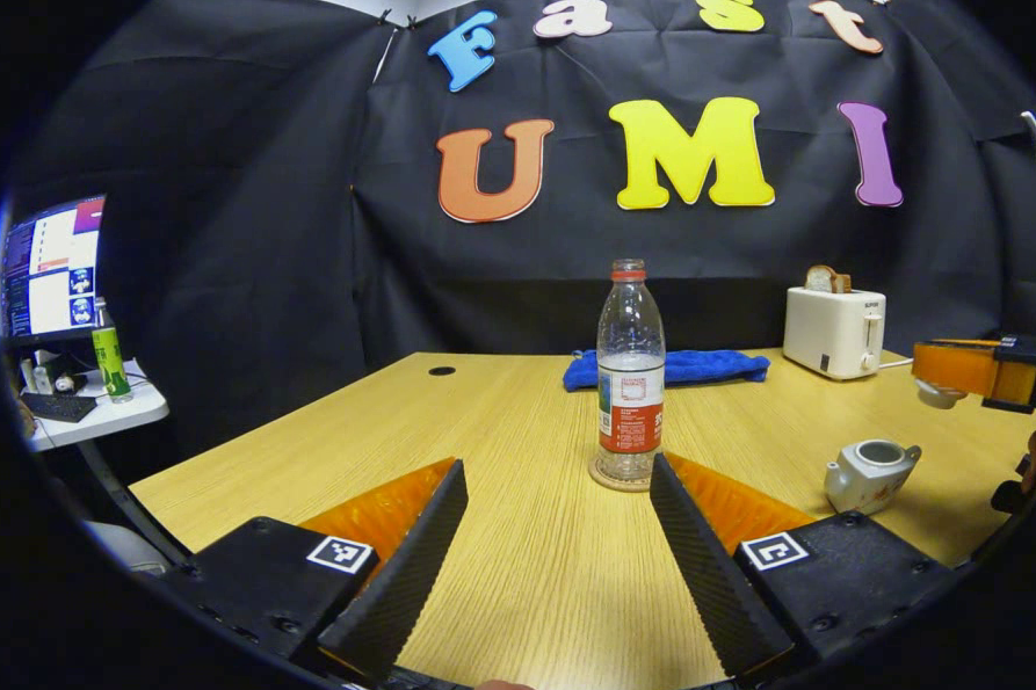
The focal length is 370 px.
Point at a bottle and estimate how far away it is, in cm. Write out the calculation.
Location: (631, 334)
Opposite edges: (598, 373), (663, 376)
Apparent span = √((663 - 598)² + (376 - 373)²) = 65 px
True span ≈ 5.2 cm
Depth = focal length · true span / apparent span = 370 · 5.2 / 65 = 29.6 cm
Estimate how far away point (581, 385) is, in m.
0.548
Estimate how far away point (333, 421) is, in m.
0.406
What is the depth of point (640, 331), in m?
0.278
